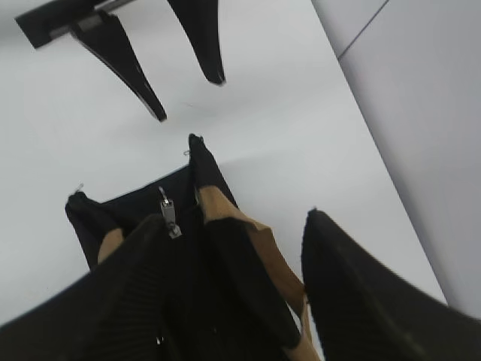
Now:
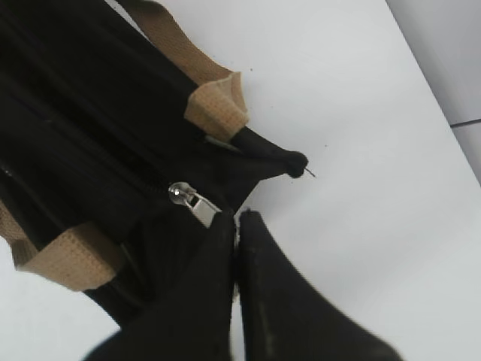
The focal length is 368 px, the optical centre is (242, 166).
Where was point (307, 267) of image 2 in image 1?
out of view
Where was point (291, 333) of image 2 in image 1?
on the gripper
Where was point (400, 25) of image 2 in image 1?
[412, 228]
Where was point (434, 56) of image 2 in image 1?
[437, 256]
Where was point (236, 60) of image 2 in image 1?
[294, 236]
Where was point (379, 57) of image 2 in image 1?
[396, 249]
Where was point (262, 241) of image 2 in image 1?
on the gripper
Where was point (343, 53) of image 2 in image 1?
[371, 242]
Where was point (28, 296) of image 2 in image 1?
out of view
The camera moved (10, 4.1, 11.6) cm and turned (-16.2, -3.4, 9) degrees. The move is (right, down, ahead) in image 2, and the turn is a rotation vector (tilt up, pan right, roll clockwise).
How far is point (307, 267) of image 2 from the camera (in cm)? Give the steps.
Match in image 1: out of view, so can't triangulate
Estimated depth ≈ 35.3 cm
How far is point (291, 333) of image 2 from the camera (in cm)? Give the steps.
Match in image 1: it moves with the camera, so can't triangulate
Estimated depth ≈ 6.1 cm
